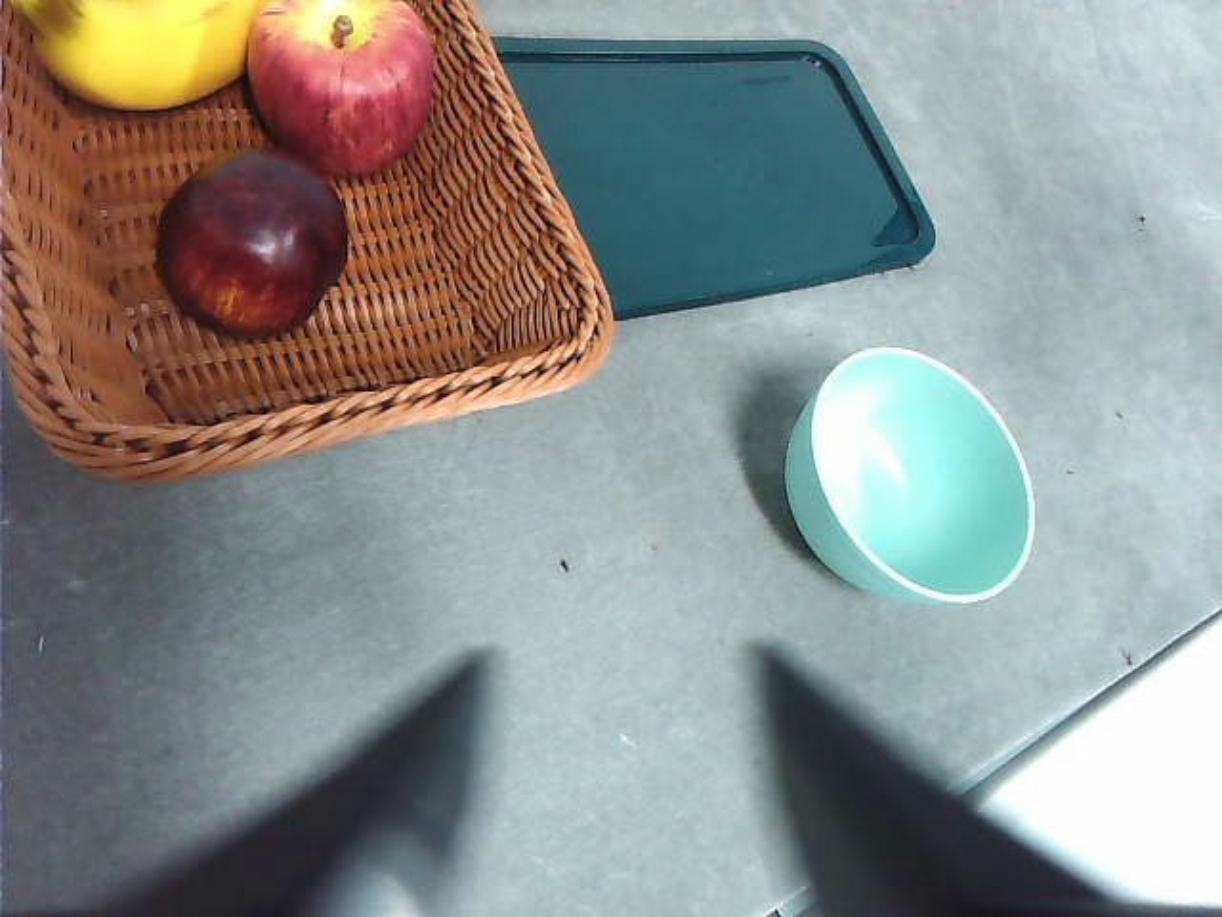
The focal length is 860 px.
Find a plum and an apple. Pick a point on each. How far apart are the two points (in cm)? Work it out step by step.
Plum: pixel (251, 241), depth: about 29.2 cm
Apple: pixel (346, 81), depth: about 32.2 cm
Difference across the image: about 7.0 cm
Depth difference = 32.2 - 29.2 = 3.0 cm
Straight-line distance = sqrt(difference across the image^2 + depth difference^2) = sqrt(7.0^2 + 3.0^2) = 7.6 cm
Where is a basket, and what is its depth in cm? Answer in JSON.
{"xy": [384, 344], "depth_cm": 35.8}
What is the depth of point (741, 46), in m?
0.531
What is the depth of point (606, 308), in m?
0.339
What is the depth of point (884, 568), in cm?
36.8
